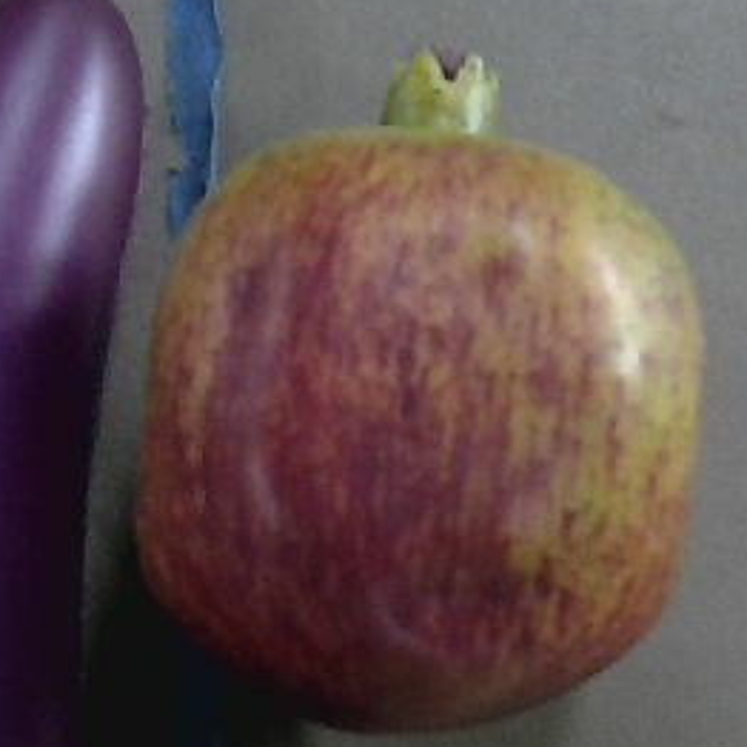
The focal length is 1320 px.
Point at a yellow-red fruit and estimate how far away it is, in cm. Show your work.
Location: (429, 389)
Endpoints: (393, 729), (450, 132)
Span in the image = sqrt((450 - 393)^2 + (729 - 132)^2) = 600 px
Real span: about 6.8 cm
Depth = focal length * real span / span in the image = 1320 * 6.8 / 600 = 15.0 cm
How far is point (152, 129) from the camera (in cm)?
22.3
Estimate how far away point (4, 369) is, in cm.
17.6
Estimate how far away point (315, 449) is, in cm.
13.8
